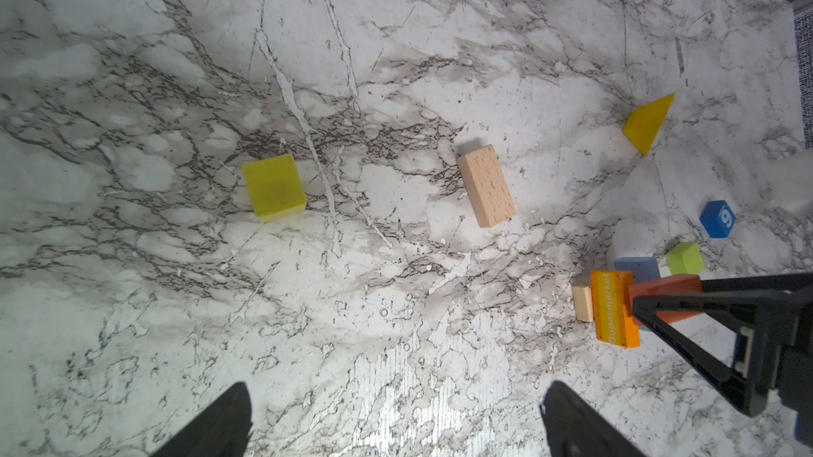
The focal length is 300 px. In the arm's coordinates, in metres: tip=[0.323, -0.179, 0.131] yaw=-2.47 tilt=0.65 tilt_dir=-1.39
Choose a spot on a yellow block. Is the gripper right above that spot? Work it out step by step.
Yellow block: at (275, 189)
Where the gripper would land: (331, 323)
Error right in the picture ≈ -0.038 m
Error up in the picture ≈ 0.080 m
Picture right, in the arm's axes = (cos(yaw), sin(yaw)) = (cos(-2.47), sin(-2.47)) = (-0.783, -0.622)
Picture up, in the arm's axes = (-sin(yaw), cos(yaw)) = (0.622, -0.783)
Move = error right · picture right + error up · picture up = -0.038 · (-0.783, -0.622) + 0.080 · (0.622, -0.783) = (0.080, -0.039) m
Goal = tip + move = (0.323, -0.179) + (0.080, -0.039) = (0.403, -0.218) m
Length of the move = √(0.080² + (-0.039)²) = 0.089 m
Lined up (within 0.02 m)? 0.089 ≥ 0.02, so no
